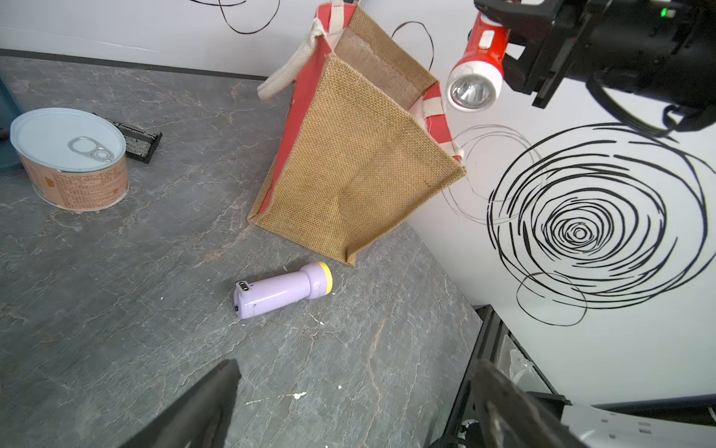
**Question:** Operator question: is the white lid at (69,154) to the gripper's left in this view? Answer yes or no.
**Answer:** yes

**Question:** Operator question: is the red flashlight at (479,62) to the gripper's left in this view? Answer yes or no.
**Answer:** no

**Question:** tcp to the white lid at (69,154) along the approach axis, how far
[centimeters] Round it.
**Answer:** 18 cm

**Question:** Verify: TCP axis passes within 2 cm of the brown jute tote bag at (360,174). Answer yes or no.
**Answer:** yes

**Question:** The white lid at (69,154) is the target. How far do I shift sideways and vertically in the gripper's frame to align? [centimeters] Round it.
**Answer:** left: 27 cm; up: 4 cm

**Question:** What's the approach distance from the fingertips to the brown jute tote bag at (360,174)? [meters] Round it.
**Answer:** 0.26 m

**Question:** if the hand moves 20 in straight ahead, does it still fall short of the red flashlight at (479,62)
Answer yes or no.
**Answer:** no

